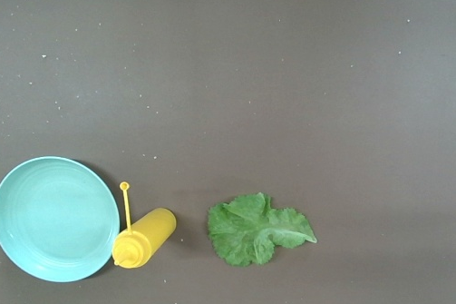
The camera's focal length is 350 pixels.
Query: In the camera image, the yellow squeeze bottle at x=137, y=242 is present on which side of the green lettuce leaf: left or right?
Result: left
Query: If you swept your gaze across the photo from one side edge to the other, which edge, left or right, should you start from to reach the yellow squeeze bottle at x=137, y=242 as late as possible?
Result: right
